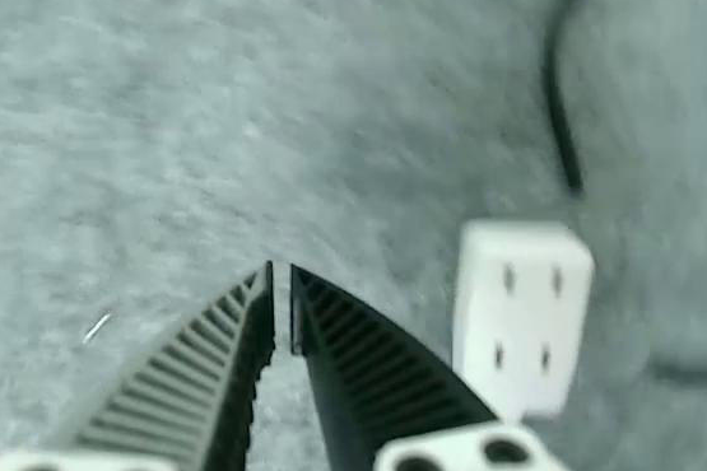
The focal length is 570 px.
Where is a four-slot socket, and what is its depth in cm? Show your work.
Pixel: (524, 309)
Edges: (454, 314), (583, 327)
Size in the image = √((583 − 454)² + (327 − 314)²) = 130 px
Actual size ≈ 3.4 cm
Distance = focal length × actual size / size in the image = 570 × 3.4 / 130 = 14.9 cm
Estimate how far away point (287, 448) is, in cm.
17.2
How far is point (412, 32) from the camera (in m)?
0.166
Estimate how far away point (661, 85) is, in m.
0.168
